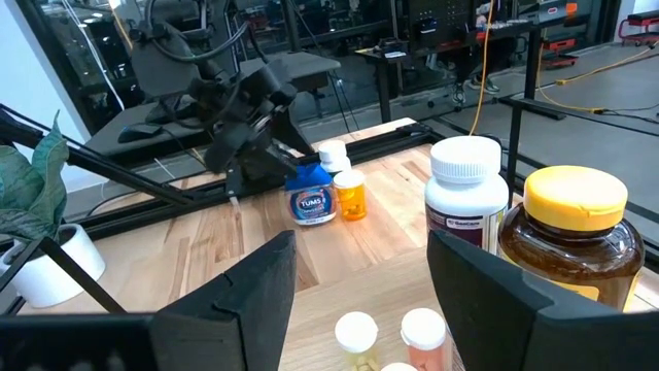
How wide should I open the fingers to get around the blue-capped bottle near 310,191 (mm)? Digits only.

69

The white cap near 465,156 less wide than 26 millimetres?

No

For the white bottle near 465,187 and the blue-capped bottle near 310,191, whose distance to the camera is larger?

blue-capped bottle

